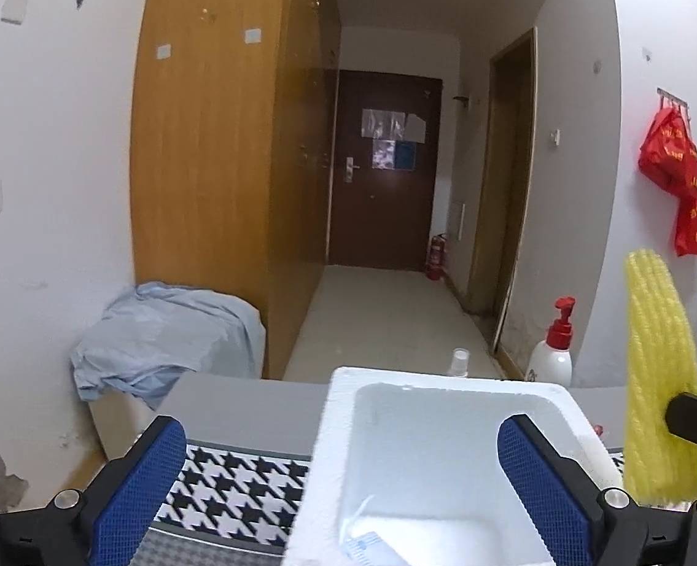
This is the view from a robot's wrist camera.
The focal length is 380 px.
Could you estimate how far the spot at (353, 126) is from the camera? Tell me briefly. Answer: Roughly 3.58 m from the viewpoint.
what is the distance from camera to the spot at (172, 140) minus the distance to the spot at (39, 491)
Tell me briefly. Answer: by 0.51 m
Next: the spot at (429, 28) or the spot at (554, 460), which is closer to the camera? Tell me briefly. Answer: That's the spot at (554, 460).
